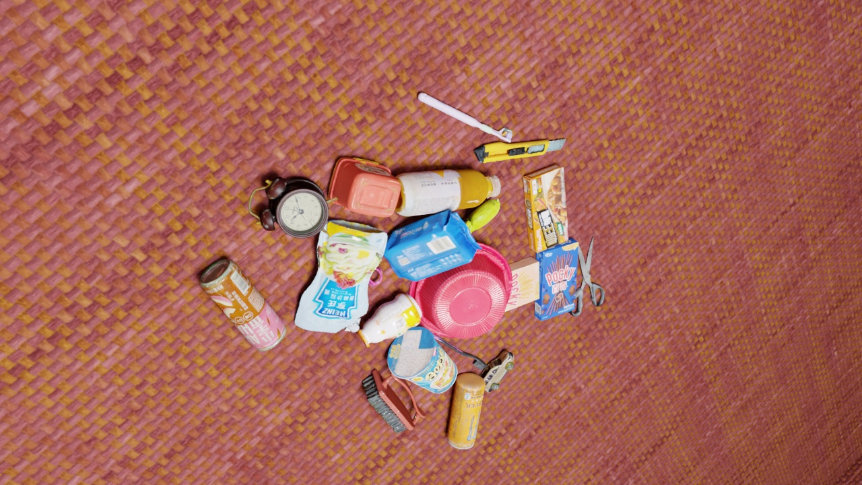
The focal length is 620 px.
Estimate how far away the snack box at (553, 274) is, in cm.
122.2
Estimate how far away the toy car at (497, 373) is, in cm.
122.8
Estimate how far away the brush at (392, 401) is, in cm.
112.4
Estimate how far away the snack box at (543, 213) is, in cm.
114.1
